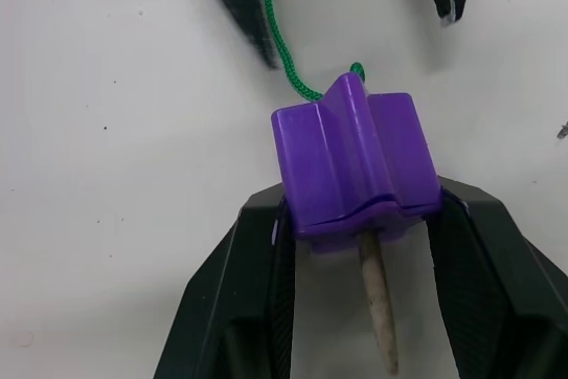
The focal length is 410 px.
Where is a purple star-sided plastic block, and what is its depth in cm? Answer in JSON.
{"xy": [358, 174], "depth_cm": 7.6}
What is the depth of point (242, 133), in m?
0.110
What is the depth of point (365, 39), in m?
0.121
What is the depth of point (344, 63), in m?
0.117
